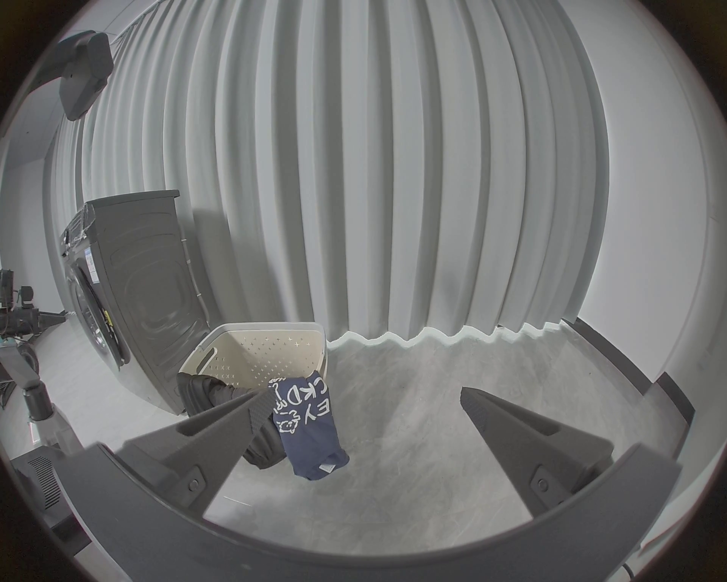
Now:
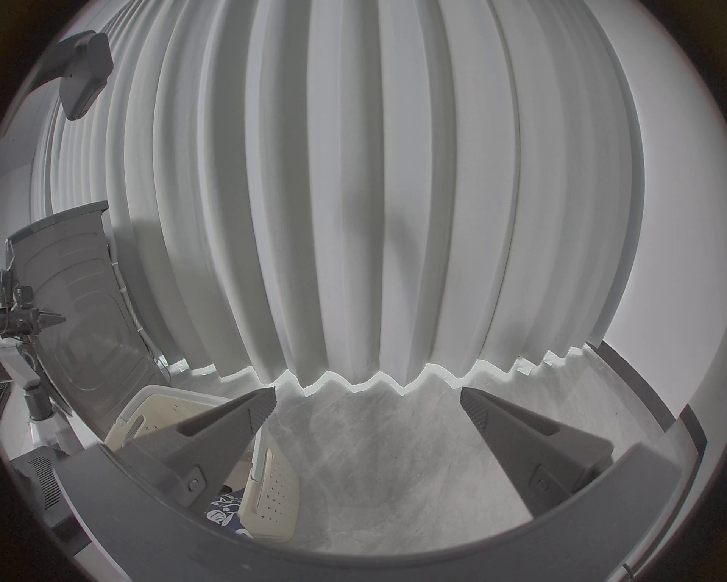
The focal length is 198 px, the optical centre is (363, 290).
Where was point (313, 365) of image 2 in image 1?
[338, 325]
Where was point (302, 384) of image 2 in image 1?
[330, 340]
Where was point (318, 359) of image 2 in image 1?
[342, 322]
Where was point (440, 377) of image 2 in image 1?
[435, 338]
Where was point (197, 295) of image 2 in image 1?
[251, 269]
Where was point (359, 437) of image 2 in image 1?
[375, 375]
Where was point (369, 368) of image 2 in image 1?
[381, 325]
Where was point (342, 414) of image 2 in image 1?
[361, 361]
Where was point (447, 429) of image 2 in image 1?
[441, 370]
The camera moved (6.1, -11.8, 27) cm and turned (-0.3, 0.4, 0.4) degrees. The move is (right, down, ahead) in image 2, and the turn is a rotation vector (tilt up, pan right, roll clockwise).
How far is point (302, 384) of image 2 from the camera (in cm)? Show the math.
In image 1: (330, 340)
Lens distortion: too large to triangulate
Estimated depth ≈ 72.6 cm
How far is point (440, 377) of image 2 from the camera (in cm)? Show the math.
In image 1: (435, 338)
Lens distortion: too large to triangulate
Estimated depth ≈ 77.0 cm
